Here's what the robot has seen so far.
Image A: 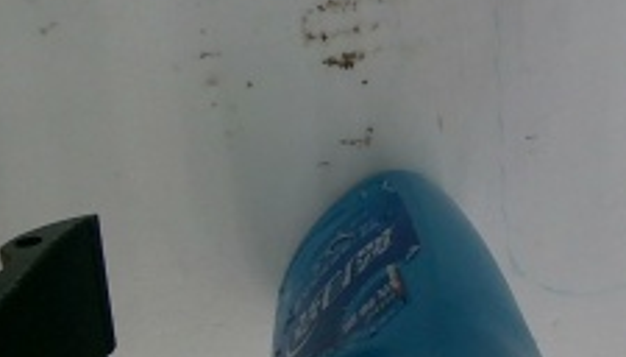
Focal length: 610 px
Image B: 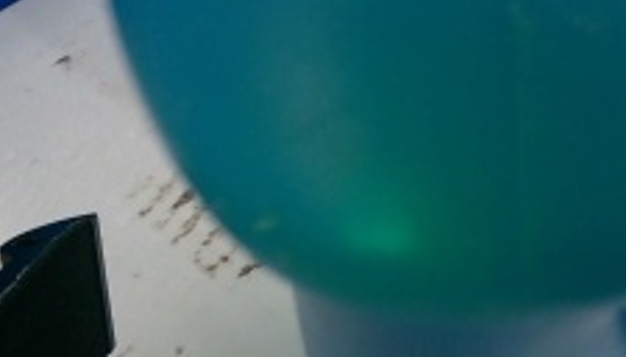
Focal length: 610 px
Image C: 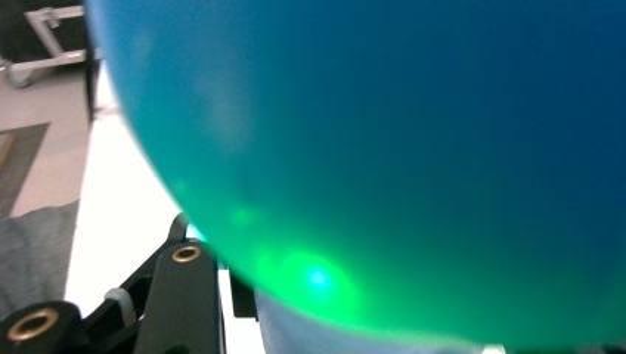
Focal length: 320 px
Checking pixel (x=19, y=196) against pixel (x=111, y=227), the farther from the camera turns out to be pixel (x=19, y=196).
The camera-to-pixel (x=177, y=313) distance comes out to 6.1 centimeters.
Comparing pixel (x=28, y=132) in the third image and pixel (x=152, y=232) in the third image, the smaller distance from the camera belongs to pixel (x=152, y=232) in the third image.
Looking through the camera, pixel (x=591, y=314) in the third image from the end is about 27.6 centimeters away.
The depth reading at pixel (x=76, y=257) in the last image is 23.7 centimeters.
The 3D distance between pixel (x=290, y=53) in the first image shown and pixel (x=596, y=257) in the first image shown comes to 16.3 centimeters.
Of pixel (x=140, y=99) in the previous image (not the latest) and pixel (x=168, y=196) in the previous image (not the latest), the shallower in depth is pixel (x=168, y=196) in the previous image (not the latest).
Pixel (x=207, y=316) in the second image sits 20.1 centimeters from the camera.
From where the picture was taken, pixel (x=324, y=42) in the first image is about 24.6 centimeters away.
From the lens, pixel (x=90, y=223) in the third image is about 25.8 centimeters away.
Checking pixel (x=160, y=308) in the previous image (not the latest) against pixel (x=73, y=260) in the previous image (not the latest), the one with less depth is pixel (x=73, y=260) in the previous image (not the latest).
